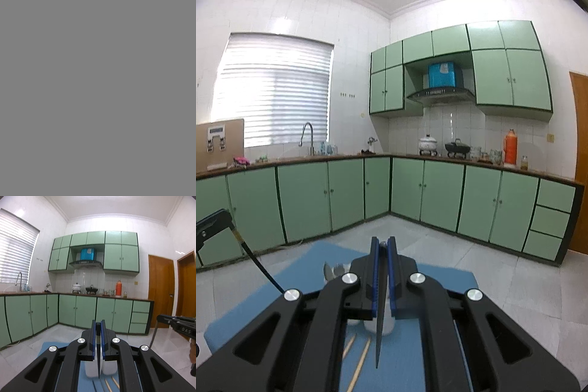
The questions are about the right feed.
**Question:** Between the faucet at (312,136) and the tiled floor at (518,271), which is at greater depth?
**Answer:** the faucet

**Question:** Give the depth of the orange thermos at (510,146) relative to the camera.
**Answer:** 135.8 centimetres

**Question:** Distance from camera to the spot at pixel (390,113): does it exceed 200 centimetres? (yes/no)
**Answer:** yes

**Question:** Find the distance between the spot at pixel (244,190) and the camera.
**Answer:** 110.3 centimetres

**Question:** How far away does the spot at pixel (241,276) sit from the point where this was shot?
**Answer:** 96.5 centimetres

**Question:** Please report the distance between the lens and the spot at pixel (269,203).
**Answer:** 129.0 centimetres

